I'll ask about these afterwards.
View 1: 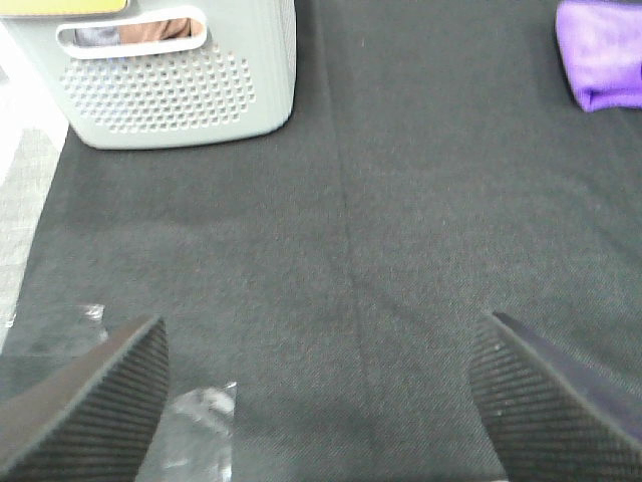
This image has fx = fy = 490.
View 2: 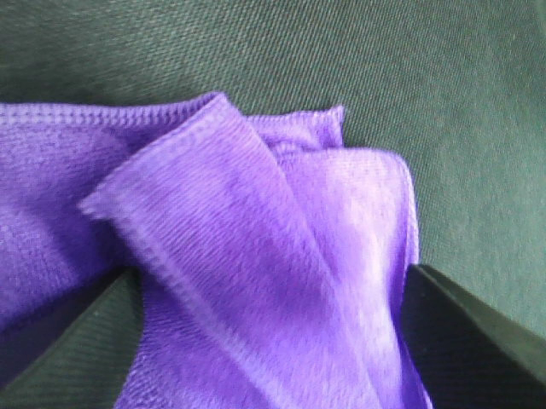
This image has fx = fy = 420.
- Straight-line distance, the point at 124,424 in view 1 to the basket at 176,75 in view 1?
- 28.7 cm
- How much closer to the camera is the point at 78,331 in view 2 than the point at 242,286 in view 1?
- 23.9 cm
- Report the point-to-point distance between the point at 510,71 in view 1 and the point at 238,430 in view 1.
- 37.0 cm
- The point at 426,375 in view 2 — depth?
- 10.8 cm
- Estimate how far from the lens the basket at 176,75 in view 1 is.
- 34.1 cm
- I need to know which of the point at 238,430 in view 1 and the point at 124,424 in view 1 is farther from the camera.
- the point at 238,430 in view 1
